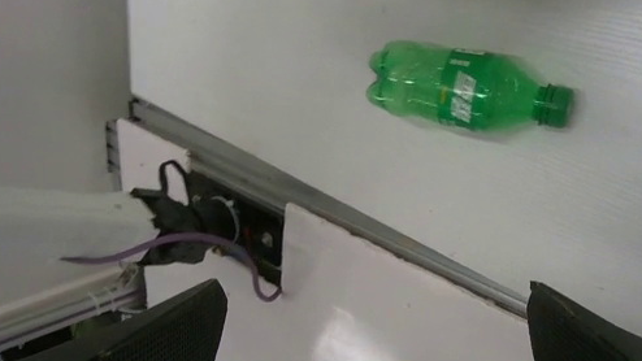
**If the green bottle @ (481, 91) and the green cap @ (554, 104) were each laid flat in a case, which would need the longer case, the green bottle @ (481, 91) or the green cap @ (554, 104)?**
The green bottle

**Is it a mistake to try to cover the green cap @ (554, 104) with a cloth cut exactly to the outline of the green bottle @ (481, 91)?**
No

